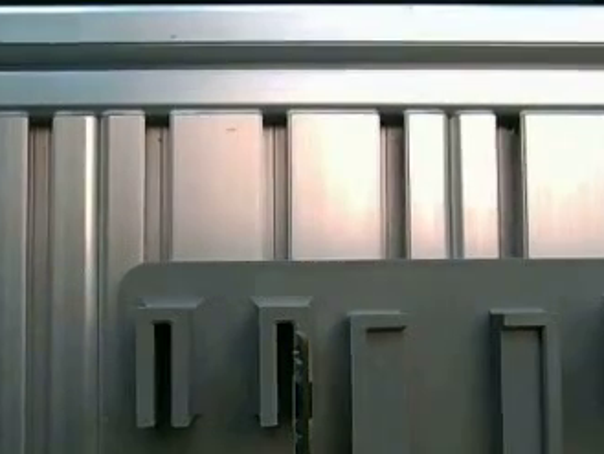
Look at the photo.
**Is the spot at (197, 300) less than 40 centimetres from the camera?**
Yes

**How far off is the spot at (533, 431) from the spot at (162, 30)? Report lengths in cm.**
17.7

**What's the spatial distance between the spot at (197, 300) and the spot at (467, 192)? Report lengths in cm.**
9.7

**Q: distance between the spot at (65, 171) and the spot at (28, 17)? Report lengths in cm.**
5.4

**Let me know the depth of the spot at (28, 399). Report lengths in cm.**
23.0

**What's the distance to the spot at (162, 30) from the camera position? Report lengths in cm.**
24.7

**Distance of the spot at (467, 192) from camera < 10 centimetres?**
No

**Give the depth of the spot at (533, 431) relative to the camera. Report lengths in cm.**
22.7

